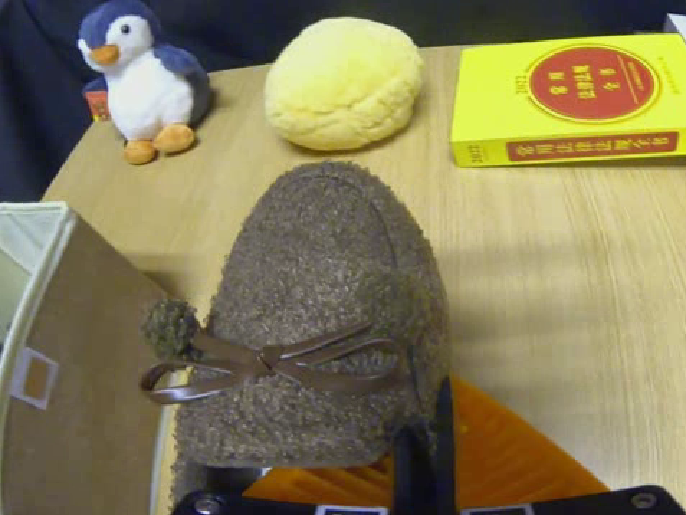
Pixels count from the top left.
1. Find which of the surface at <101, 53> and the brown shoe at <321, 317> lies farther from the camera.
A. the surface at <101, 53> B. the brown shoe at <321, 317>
A
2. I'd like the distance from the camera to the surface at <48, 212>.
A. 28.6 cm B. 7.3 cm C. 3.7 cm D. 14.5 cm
A
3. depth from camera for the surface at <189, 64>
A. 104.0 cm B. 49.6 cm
B
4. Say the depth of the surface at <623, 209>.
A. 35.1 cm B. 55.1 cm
A
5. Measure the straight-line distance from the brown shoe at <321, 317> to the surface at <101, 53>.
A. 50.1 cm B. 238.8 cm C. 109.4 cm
A
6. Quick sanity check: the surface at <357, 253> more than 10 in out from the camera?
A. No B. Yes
A
